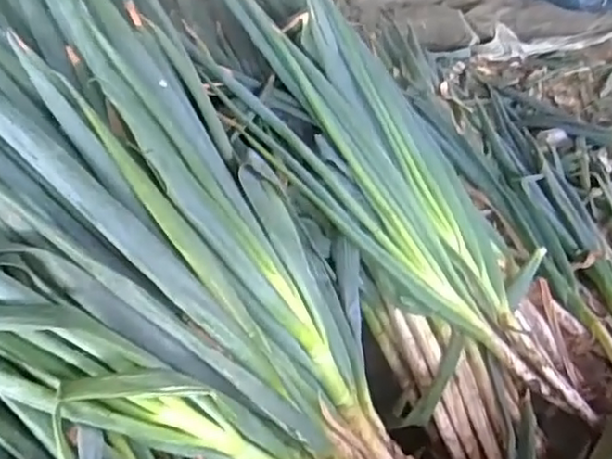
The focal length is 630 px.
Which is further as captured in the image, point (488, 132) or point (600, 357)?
point (488, 132)

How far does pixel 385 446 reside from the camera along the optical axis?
0.816m

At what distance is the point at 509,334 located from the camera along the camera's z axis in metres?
0.991

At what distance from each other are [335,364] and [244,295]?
0.168 meters

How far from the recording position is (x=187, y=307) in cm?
61.9

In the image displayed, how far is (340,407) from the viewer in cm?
77.0

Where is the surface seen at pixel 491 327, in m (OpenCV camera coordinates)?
(0.294, 0.155, 0.984)

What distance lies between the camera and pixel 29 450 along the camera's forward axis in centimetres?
59.6

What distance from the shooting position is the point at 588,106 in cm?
180.2

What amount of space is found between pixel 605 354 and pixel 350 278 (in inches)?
19.74

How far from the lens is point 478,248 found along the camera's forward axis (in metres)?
0.987

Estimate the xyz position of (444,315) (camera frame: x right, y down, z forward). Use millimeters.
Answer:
(211, 130, 950)

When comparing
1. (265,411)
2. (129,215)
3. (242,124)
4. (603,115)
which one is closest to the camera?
(129,215)

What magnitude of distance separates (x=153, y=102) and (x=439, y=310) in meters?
0.536

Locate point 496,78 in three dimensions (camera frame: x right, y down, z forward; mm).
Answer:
(620, -491, 2006)

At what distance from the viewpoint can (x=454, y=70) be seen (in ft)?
6.508

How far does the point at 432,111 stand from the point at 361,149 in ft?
1.438

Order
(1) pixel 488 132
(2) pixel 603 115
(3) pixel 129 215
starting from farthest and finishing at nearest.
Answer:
1. (2) pixel 603 115
2. (1) pixel 488 132
3. (3) pixel 129 215

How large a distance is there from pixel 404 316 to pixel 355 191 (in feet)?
0.660

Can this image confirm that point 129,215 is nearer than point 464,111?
Yes

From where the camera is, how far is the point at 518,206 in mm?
1173

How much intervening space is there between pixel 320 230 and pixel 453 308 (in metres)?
0.242

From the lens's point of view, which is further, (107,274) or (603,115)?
(603,115)
